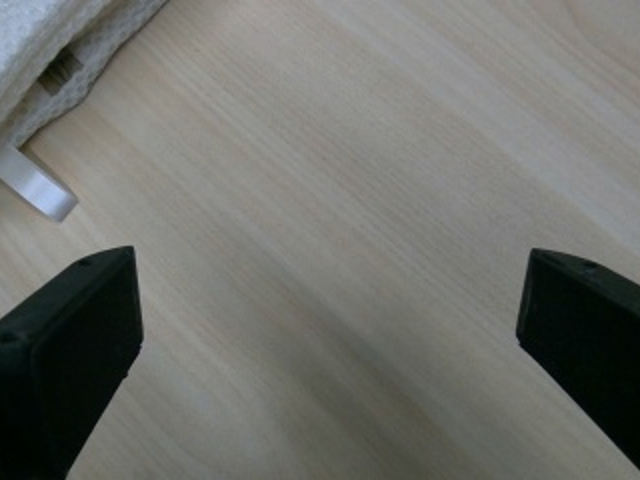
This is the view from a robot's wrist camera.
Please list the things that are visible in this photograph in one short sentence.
The photograph shows a white textured fabric item, a small pale strip or tag, and two black gripper fingers above a wood-grain surface.
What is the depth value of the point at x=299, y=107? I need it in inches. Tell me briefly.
Estimated at 6.1 in.
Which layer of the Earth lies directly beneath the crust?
The mantle lies directly beneath the Earth's crust.
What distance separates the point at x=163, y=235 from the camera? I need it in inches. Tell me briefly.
Estimated at 5.9 in.
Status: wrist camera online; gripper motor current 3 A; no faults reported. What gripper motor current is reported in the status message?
The reported gripper motor current is 3 A.
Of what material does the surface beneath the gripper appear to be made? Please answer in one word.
Wood
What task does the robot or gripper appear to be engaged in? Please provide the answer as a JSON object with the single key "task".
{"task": "possibly approaching a white textured fabric item with an open gripper"}
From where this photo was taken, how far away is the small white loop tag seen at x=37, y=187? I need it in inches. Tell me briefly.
5.9 in from the camera.
